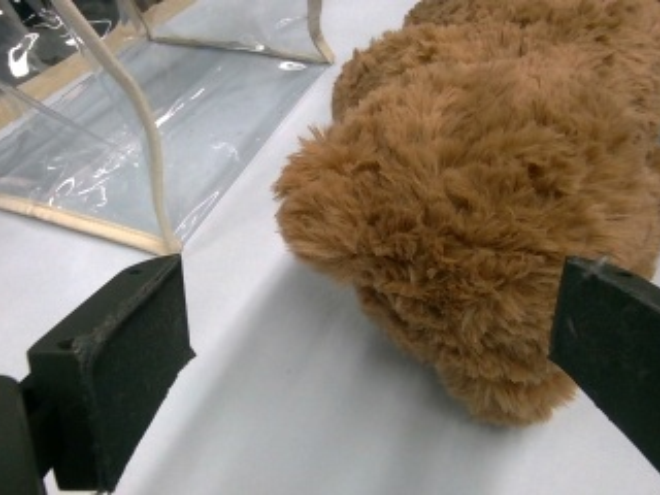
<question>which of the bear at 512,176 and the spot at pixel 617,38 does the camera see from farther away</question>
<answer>The spot at pixel 617,38</answer>
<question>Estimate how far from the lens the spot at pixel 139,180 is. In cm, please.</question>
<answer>~32cm</answer>
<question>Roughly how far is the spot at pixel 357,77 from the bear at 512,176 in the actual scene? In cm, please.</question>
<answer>~14cm</answer>
